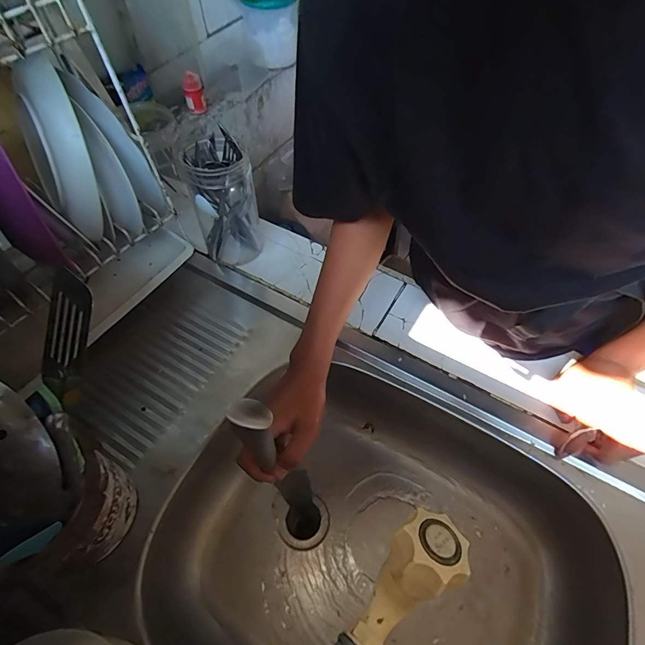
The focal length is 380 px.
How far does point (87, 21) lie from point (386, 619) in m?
0.566

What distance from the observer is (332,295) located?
45.6cm

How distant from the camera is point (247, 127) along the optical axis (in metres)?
0.996

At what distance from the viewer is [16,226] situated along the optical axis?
493 millimetres

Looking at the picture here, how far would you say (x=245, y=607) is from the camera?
0.465 m

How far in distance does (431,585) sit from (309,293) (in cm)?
40.6

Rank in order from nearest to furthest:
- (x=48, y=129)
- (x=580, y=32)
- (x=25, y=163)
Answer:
(x=580, y=32) < (x=48, y=129) < (x=25, y=163)

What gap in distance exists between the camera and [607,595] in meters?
0.403

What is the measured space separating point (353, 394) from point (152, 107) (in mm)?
739

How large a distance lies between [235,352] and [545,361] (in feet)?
1.411

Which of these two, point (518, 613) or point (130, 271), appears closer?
point (518, 613)

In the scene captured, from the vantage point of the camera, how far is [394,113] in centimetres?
25.0

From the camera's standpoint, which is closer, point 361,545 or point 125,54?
point 361,545

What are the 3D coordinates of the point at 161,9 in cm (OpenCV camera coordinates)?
(-33.2, -64.6, 79.1)

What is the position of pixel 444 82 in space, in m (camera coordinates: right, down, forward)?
(0.073, -0.143, 0.229)

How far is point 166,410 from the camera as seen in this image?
1.641 feet

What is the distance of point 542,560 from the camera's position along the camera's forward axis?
47.1 centimetres

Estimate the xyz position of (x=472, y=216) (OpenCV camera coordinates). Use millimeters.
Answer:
(120, -85, 307)

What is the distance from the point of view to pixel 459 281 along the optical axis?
0.377 meters

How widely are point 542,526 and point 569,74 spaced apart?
49.7 cm

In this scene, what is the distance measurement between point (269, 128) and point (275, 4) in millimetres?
270

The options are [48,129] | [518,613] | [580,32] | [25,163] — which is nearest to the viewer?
[580,32]

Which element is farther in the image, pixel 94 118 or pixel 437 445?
pixel 437 445
